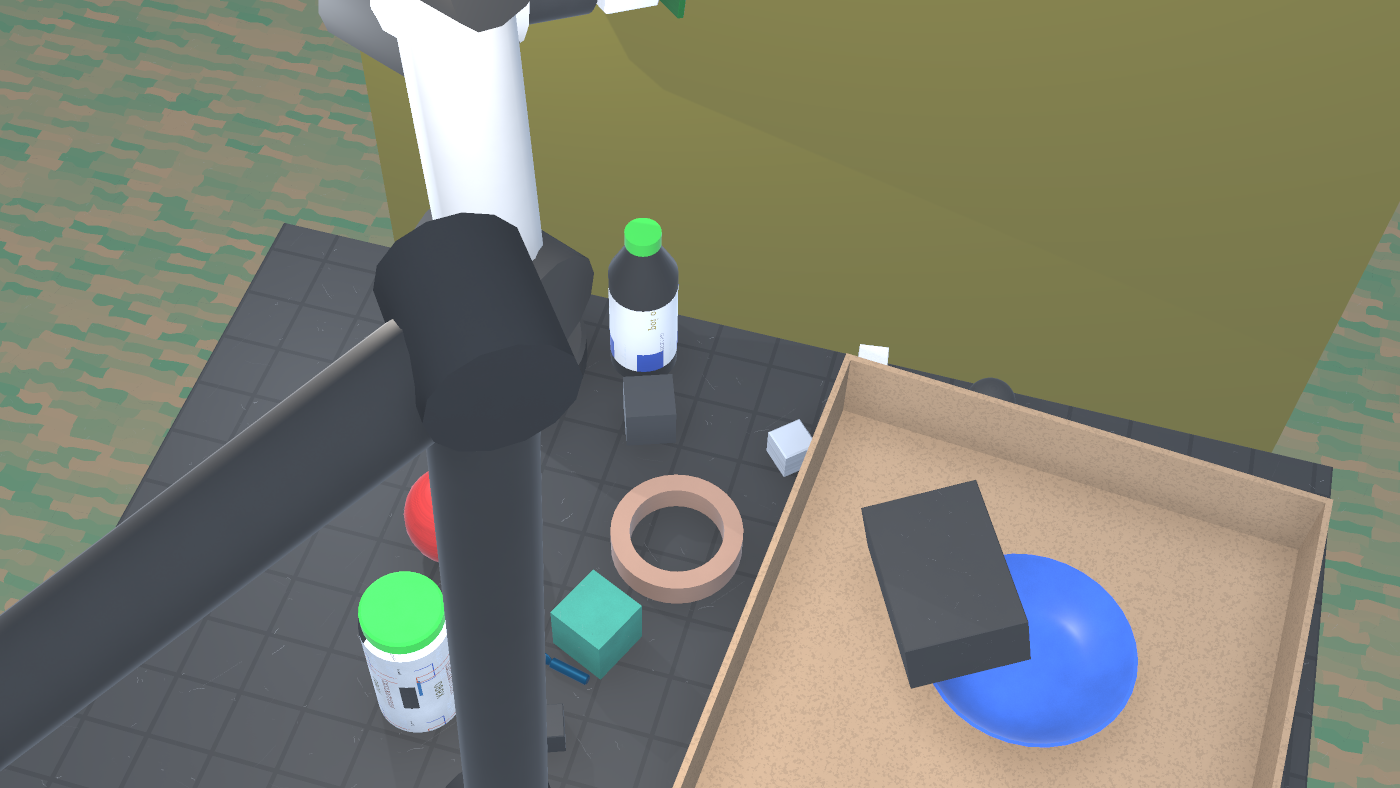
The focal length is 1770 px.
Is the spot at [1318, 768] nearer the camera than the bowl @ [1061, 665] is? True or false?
False

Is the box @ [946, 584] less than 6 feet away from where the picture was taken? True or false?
True

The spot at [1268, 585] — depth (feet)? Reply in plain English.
It's 4.7 feet away.

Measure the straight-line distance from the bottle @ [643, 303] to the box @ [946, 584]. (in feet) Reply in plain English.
Just about 1.1 feet.

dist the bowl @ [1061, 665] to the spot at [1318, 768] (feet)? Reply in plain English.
roughly 2.7 feet

